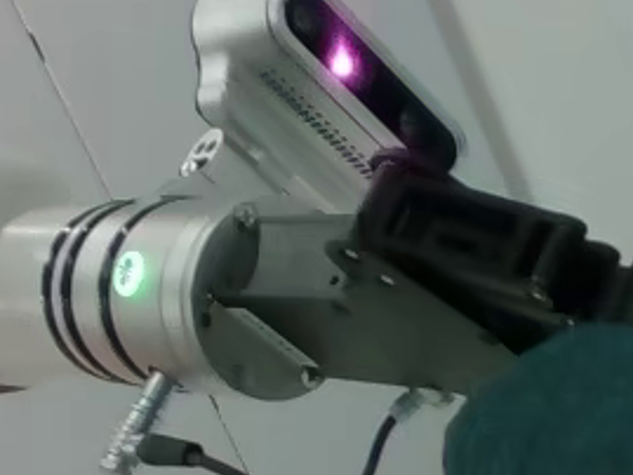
Checking: how far is the surface at [201, 419] from my camera right now? Approximately 136.5 cm
57 cm — is the surface at [511, 59] closer than that to the camera? Return a boolean. False
Relative to the camera, is the surface at [255, 175] nearer than the surface at [467, 85]? Return a boolean. True
What's the depth to the surface at [3, 283]? Approximately 40.7 cm
Are the camera and the surface at [504, 255] separated by more than 12 cm? Return a boolean. True
Please report the distance between the lens and the surface at [231, 95]. Approximately 39.6 cm
